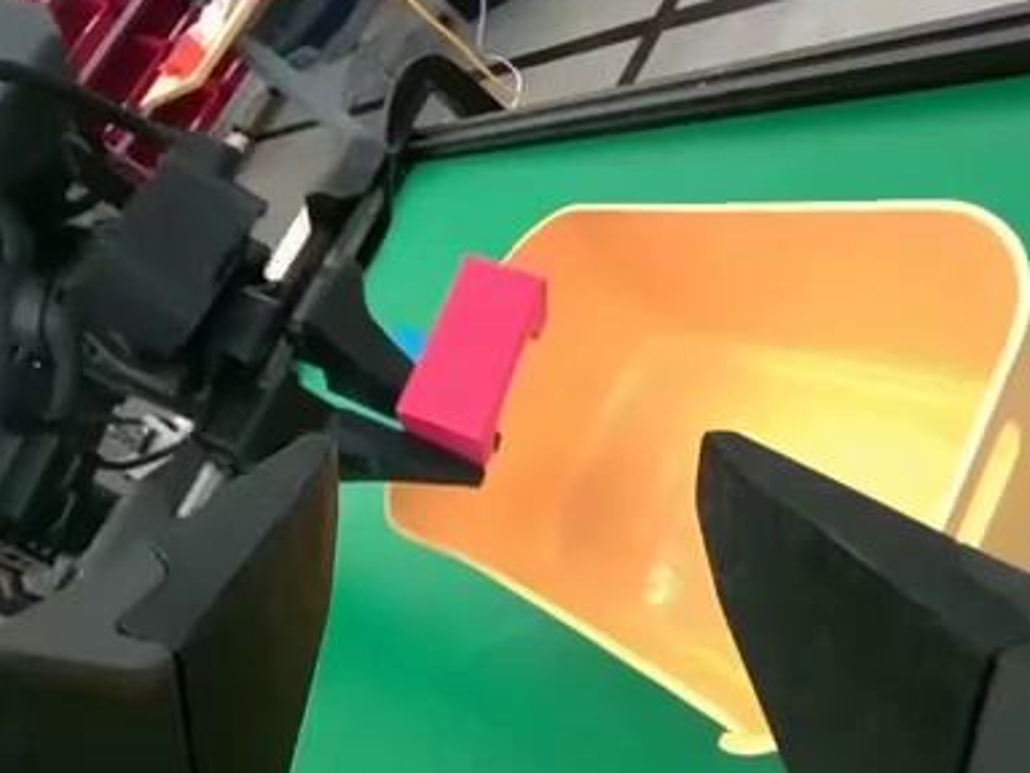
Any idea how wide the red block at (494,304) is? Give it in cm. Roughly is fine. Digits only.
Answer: 3
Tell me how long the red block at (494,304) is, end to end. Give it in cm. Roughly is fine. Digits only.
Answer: 6
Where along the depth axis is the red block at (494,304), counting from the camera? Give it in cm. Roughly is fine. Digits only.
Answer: 29
